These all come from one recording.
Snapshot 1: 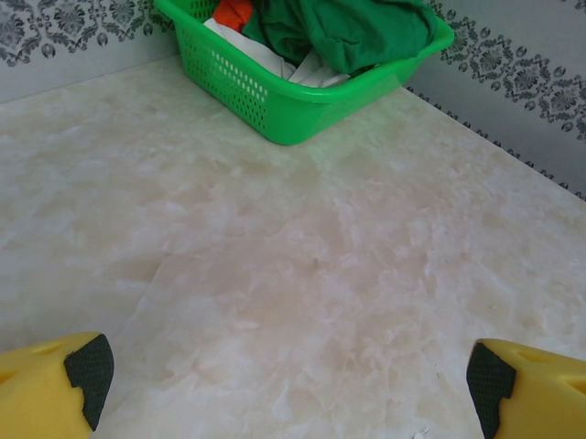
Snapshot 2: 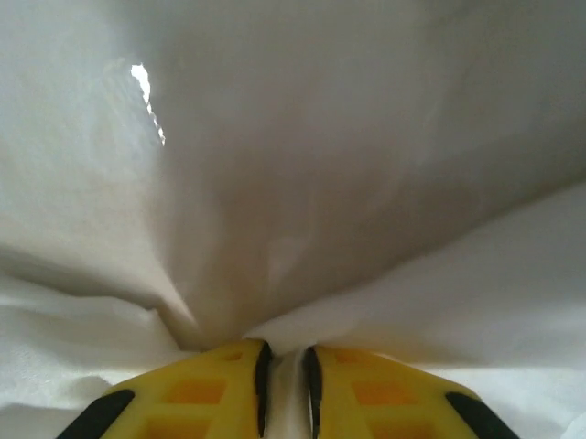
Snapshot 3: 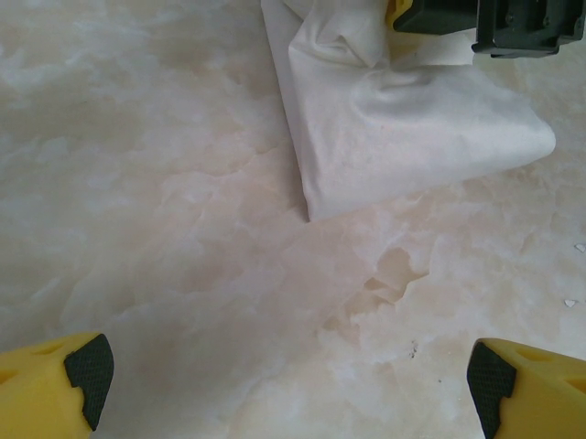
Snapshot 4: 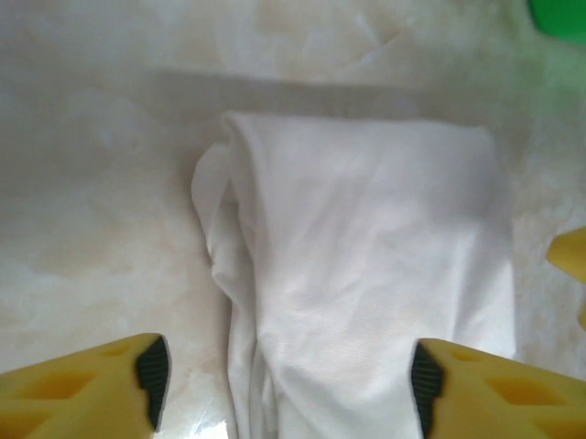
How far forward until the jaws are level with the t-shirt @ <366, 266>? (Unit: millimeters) 61
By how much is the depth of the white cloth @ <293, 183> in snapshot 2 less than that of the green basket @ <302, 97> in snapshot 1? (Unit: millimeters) 245
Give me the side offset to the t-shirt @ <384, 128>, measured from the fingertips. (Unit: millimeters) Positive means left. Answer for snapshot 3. -53
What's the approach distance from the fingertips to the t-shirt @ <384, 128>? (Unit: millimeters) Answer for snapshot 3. 136
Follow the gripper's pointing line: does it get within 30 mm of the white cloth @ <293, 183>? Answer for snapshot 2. No.
